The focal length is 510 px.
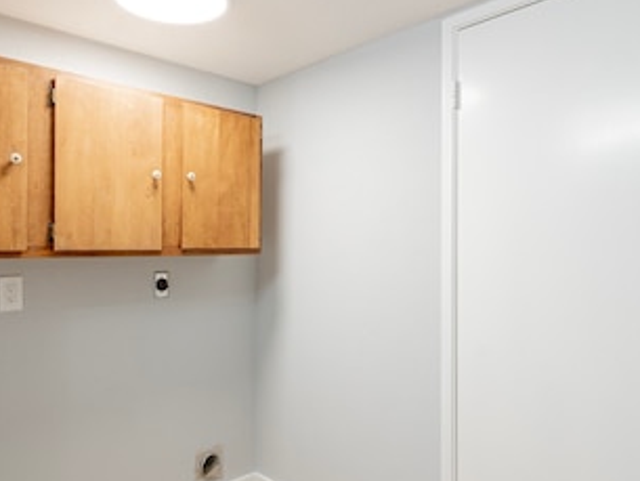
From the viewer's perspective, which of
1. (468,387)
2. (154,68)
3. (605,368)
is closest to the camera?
(605,368)

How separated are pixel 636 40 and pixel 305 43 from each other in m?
1.15

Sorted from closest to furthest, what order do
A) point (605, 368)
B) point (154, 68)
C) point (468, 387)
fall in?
1. point (605, 368)
2. point (468, 387)
3. point (154, 68)

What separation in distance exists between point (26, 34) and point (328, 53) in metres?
1.23

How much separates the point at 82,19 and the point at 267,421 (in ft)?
6.57

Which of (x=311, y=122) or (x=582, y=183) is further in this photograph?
(x=311, y=122)

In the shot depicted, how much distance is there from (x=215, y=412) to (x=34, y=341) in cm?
97

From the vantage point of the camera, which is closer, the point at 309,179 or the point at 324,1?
the point at 324,1

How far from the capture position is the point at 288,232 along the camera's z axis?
8.22 feet

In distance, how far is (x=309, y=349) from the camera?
2.39 m

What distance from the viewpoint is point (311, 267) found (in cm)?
240

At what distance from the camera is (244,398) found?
2.60 meters

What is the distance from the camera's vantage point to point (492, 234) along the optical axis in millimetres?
1798

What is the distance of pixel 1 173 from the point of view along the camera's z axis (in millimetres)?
1476

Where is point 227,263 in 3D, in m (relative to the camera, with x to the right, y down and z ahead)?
(-0.49, 0.12, 2.53)

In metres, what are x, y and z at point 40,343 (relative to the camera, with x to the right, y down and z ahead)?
(-1.11, 0.41, 1.85)

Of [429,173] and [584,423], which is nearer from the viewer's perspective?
[584,423]

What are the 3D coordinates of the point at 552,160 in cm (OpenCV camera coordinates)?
(70, -24, 167)

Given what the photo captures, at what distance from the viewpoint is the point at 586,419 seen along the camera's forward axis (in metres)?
1.58

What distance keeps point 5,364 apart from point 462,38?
2.05 m

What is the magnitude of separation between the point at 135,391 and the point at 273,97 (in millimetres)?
1576

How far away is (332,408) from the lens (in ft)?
7.48

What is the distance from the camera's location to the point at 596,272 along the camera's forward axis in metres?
1.58
